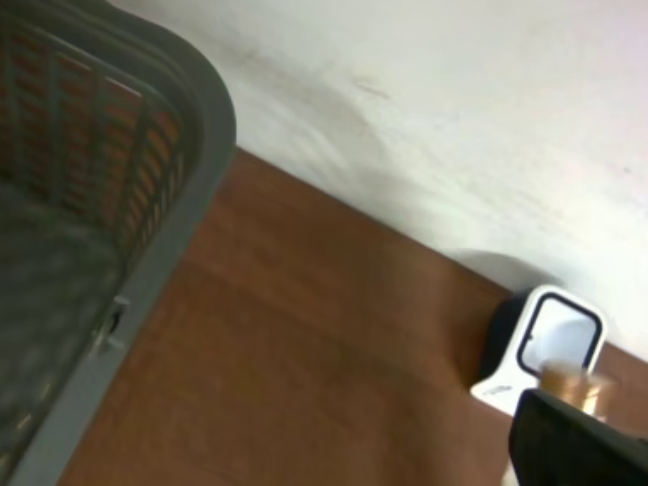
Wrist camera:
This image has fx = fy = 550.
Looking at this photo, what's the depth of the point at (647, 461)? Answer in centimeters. Depth: 7.5 centimeters.
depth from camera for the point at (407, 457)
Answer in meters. Somewhere near 0.568 meters.
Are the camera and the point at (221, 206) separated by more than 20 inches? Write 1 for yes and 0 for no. 1
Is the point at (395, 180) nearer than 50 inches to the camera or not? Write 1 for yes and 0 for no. 1
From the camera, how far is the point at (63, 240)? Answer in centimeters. Close to 49.1 centimeters.
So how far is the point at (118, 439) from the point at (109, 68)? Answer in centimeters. It's about 32.5 centimeters.
